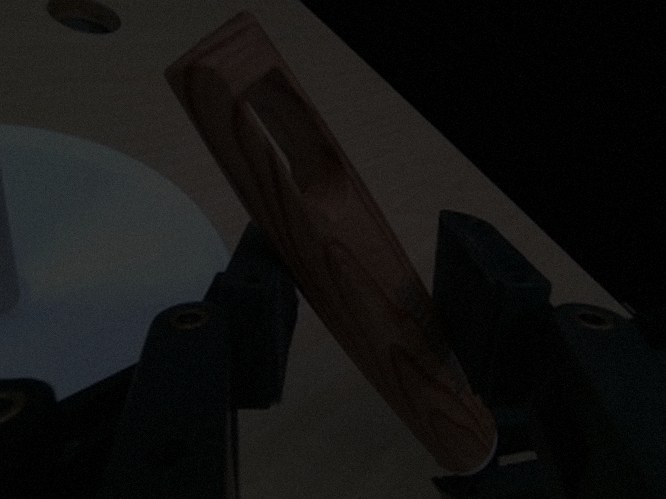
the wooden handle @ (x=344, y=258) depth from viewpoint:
8.7 centimetres
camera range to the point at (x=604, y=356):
6.5 centimetres
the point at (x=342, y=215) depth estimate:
8.8 centimetres
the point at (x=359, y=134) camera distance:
39.3 centimetres
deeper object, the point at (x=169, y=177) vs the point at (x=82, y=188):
the point at (x=169, y=177)
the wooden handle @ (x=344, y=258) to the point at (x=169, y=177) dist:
22.1 centimetres
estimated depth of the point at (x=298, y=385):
22.9 centimetres
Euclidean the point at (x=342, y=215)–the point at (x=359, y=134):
32.0 centimetres
